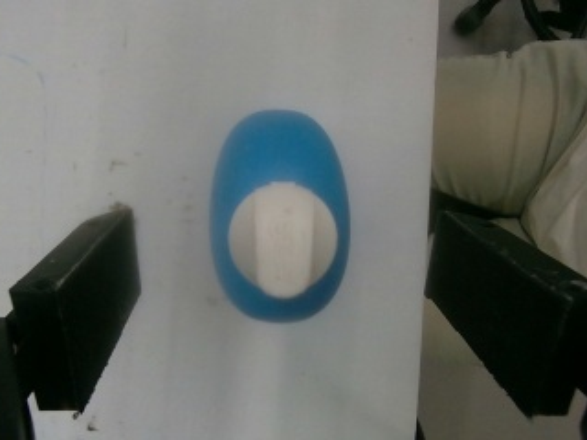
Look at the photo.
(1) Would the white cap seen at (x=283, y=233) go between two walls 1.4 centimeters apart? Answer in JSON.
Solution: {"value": false}
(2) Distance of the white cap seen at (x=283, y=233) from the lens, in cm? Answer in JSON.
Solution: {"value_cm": 11.3}
